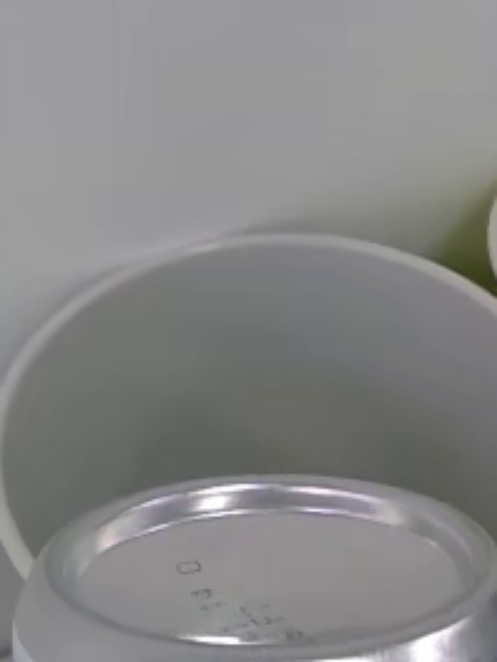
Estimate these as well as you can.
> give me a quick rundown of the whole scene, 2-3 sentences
A silver can sits in the foreground with its bottom end facing up, showing some small dark printed marks. Behind it is a large round grayish container with a pale rim, against a plain light gray background. At the right edge there's a greenish patch and part of something whitish that's cut off by the frame.
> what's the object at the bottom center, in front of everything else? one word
Can
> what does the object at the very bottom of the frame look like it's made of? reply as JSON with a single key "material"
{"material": "metal"}
> In this picture, how far from the camera is the point at (357, 322) (centimetres)? Roughly is fine. Spell it out.
forty-three centimetres
> If I'm looking through this camera, how far away is the point at (453, 18) (centimetres)? Roughly is fine. Spell it out.
thirty-nine centimetres
> depth check: the point at (161, 211) vs the point at (337, 437), which is farther
the point at (337, 437)
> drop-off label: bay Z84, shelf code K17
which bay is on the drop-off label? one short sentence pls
The bay is Z84.
> Which would the camera see as farther away: the gray bin at (292, 382) or the point at (121, 189)?
the gray bin at (292, 382)
